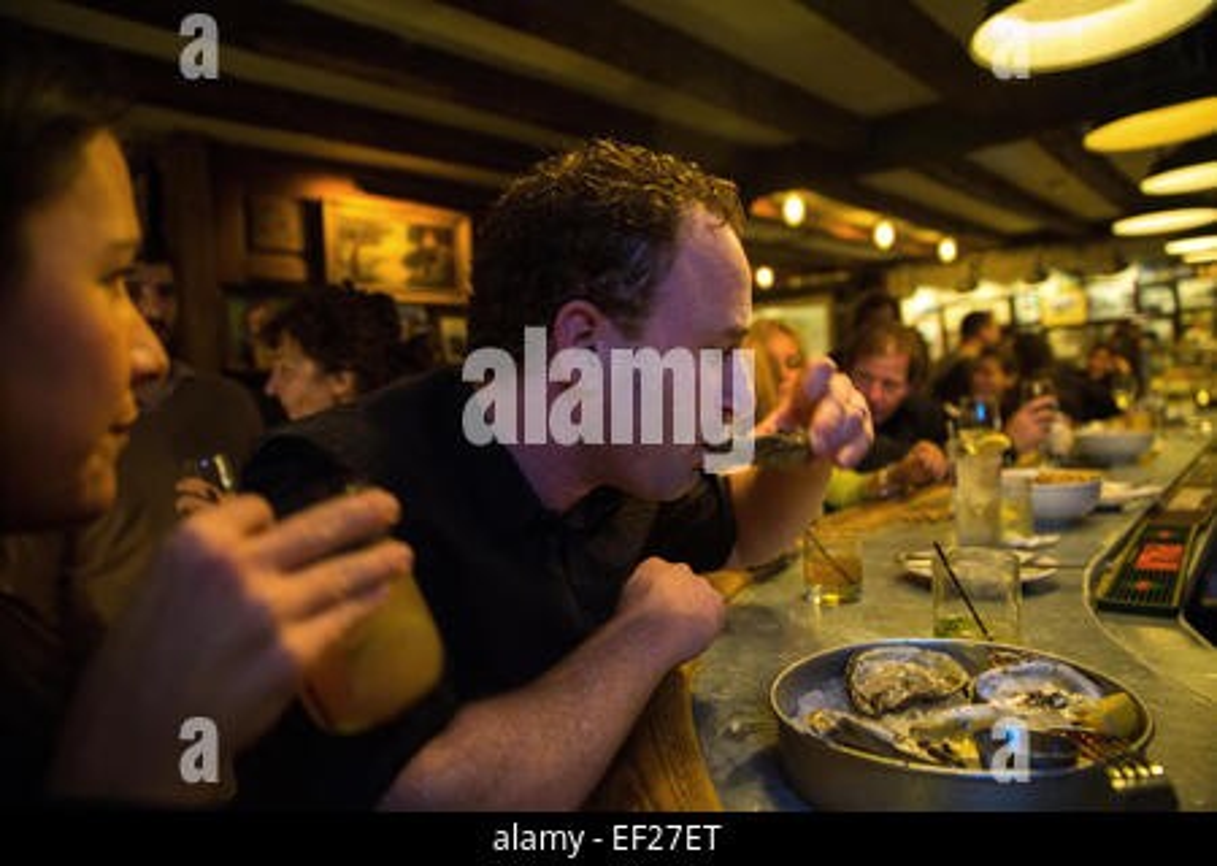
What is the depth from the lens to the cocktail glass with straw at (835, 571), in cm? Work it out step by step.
Edges: (829, 532), (829, 605)
Physical size parallel to the image plane ≈ 15.7 cm
Apparent size = 605 - 532 = 73 px
Focal length ≈ 680 px
Depth = focal length × physical size / apparent size = 680 × 15.7 / 73 = 146.2 cm
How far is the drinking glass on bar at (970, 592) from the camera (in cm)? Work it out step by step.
Edges: (978, 547), (978, 639)
Physical size parallel to the image plane ≈ 16.1 cm
Apparent size = 639 - 547 = 92 px
Depth = focal length × physical size / apparent size = 680 × 16.1 / 92 = 119.0 cm
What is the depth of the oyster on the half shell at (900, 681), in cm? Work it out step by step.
Edges: (849, 698), (968, 671)
Physical size parallel to the image plane ≈ 16.2 cm
Apparent size = √((968 - 849)² + (698 - 671)²) = 122 px
Depth = focal length × physical size / apparent size = 680 × 16.2 / 122 = 90.3 cm
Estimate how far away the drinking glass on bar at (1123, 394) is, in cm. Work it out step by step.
Edges: (1123, 375), (1123, 411)
Physical size parallel to the image plane ≈ 24.1 cm
Apparent size = 411 - 375 = 36 px
Depth = focal length × physical size / apparent size = 680 × 24.1 / 36 = 455.2 cm
